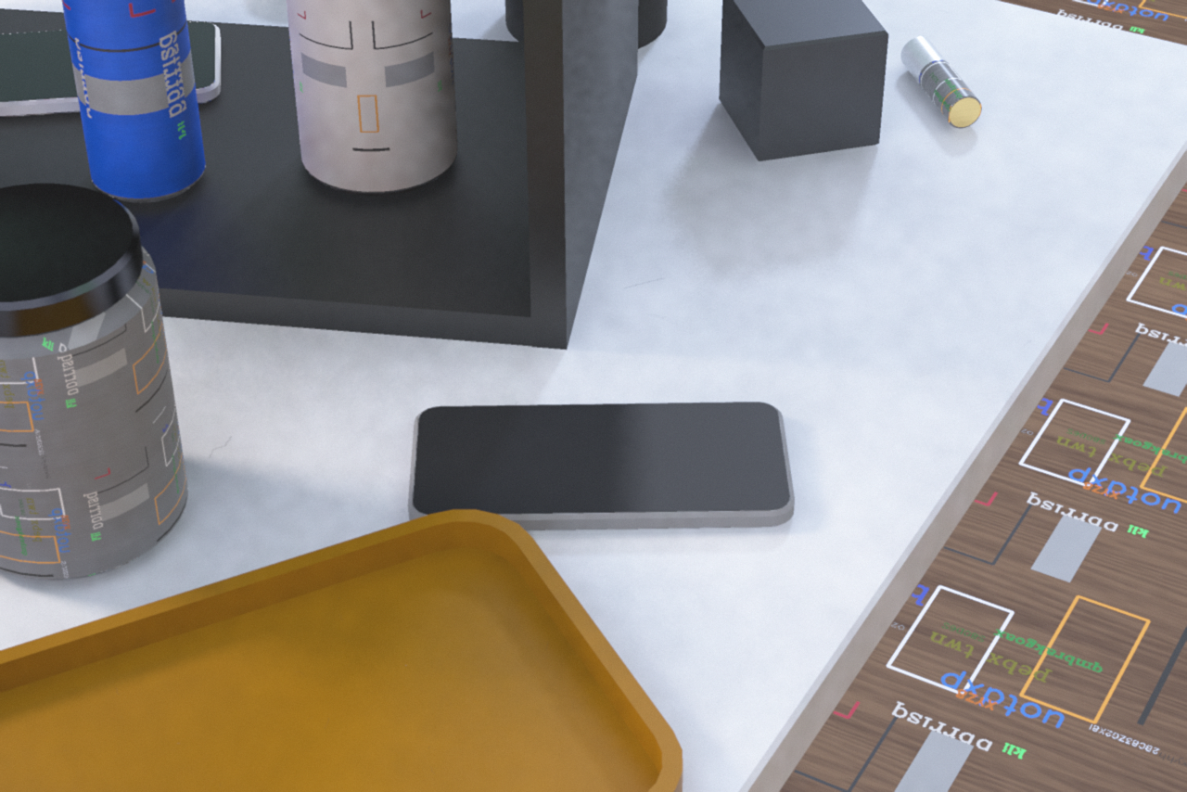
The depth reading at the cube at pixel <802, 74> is 103.8 cm.
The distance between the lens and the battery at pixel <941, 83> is 109.1 cm.
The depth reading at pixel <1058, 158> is 106.4 cm.
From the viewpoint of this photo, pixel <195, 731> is 75.4 cm away.
